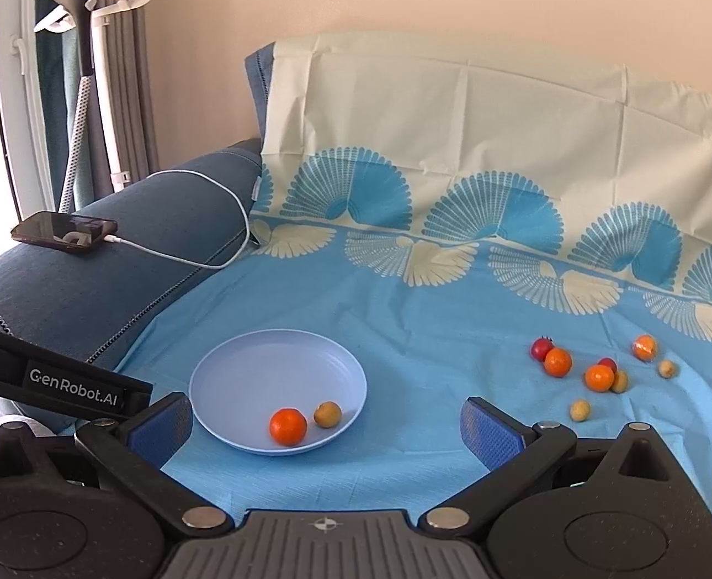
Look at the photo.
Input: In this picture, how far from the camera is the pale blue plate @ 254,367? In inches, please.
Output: The pale blue plate @ 254,367 appears at a camera distance of 19.3 inches.
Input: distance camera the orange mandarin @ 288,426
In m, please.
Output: Relative to the camera, the orange mandarin @ 288,426 sits at a depth of 0.389 metres.
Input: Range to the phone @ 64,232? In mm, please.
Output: The camera sees the phone @ 64,232 at a depth of 438 millimetres.
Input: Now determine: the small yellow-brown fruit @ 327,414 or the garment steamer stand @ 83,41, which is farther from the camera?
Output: Of the small yellow-brown fruit @ 327,414 and the garment steamer stand @ 83,41, the camera is farther from the garment steamer stand.
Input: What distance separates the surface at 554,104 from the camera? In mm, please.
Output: The surface at 554,104 has a depth from the camera of 662 millimetres.
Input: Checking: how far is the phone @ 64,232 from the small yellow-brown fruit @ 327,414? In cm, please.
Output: The distance from the phone @ 64,232 to the small yellow-brown fruit @ 327,414 is 40.7 centimetres.
